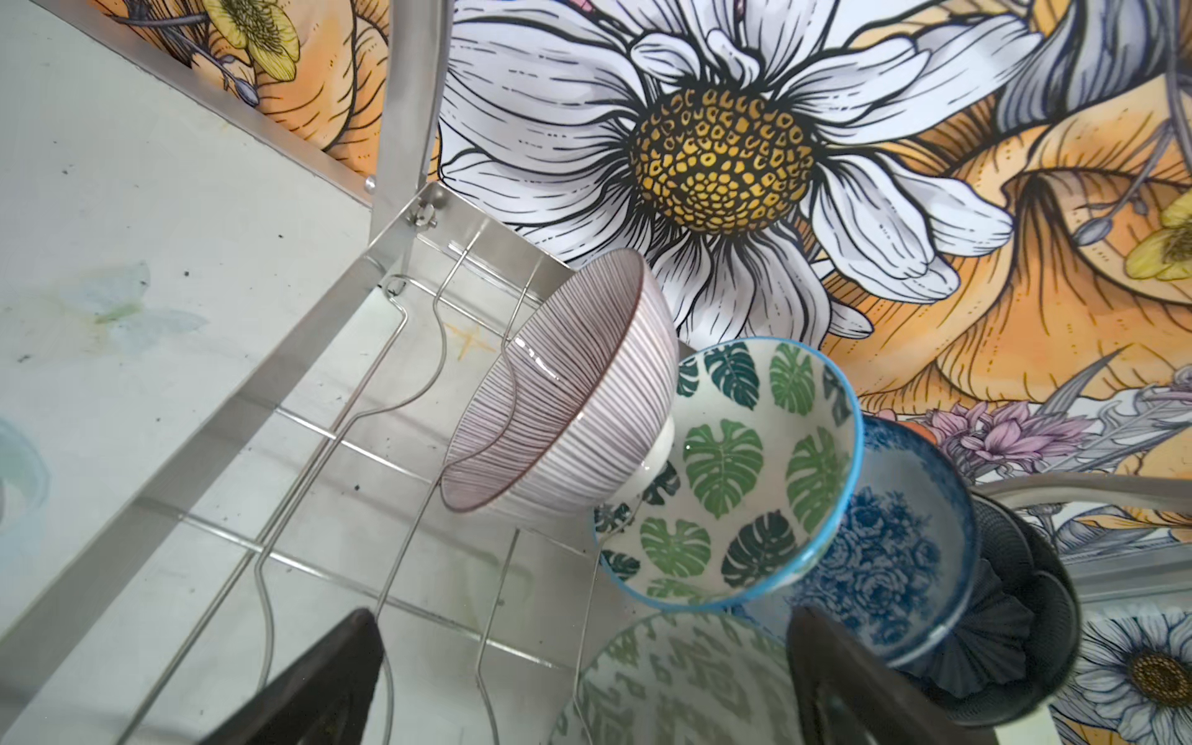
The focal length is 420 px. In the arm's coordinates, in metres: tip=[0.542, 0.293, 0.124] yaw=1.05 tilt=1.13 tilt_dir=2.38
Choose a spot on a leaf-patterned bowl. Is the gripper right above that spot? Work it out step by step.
Leaf-patterned bowl: at (734, 523)
Spot straight below the gripper: (460, 667)
Error right in the image ≈ 0.104 m
Error up in the image ≈ 0.052 m
Image right, in the arm's axes = (cos(yaw), sin(yaw)) = (cos(1.05), sin(1.05)) = (0.498, 0.867)
Image up, in the arm's axes = (-sin(yaw), cos(yaw)) = (-0.867, 0.498)
Move = error right × image right + error up × image up = 0.104 × (0.498, 0.867) + 0.052 × (-0.867, 0.498) = (0.007, 0.116) m
Target = tip + move = (0.542, 0.293) + (0.007, 0.116) = (0.549, 0.409) m
Length of the move = √(0.007² + 0.116²) = 0.116 m
Lined up (within 0.02 m)? 0.116 ≥ 0.02, so no
